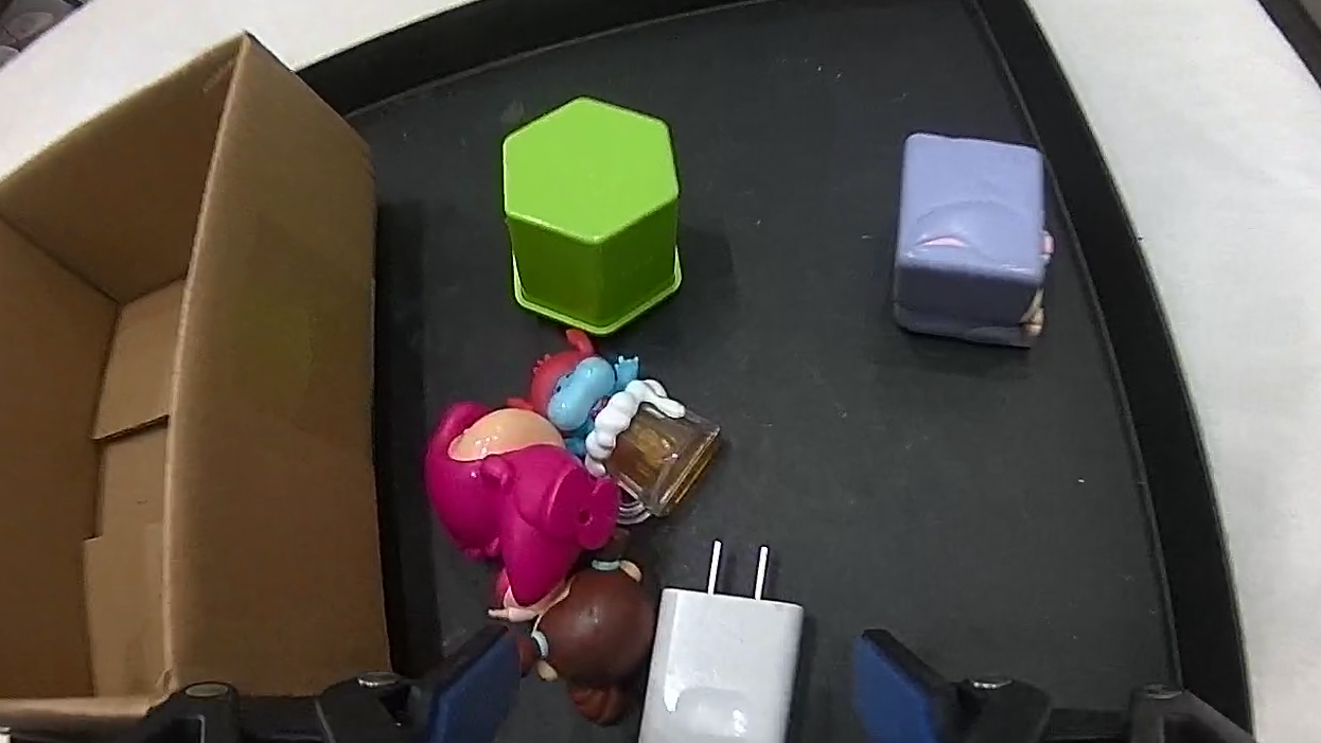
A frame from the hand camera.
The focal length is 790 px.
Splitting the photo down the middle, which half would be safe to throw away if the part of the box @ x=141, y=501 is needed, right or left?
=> right
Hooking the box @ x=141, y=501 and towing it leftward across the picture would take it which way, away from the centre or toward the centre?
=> away from the centre
